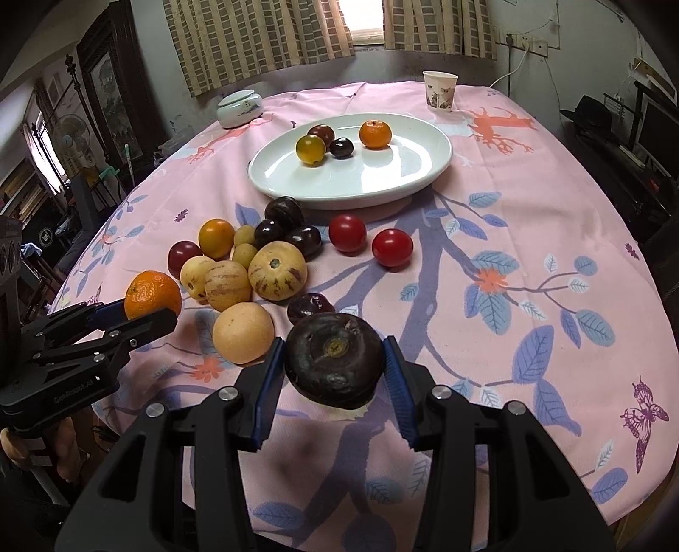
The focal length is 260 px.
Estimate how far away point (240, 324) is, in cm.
16.2
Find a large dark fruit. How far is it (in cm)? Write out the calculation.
Pixel: (335, 355)
Edge pixels: (286, 350), (383, 368)
Size in pixels = sqrt((383 - 286)^2 + (368 - 350)^2) = 99 px
Physical size ≈ 4.2 cm
Distance = focal length * physical size / size in pixels = 260 * 4.2 / 99 = 11.0 cm
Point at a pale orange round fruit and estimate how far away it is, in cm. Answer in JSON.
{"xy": [152, 290], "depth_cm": 14.8}
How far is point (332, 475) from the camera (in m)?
0.096
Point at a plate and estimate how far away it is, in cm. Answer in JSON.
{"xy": [373, 177], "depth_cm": 28.4}
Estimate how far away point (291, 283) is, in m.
0.186
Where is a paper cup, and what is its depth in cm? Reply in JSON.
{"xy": [439, 85], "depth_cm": 37.4}
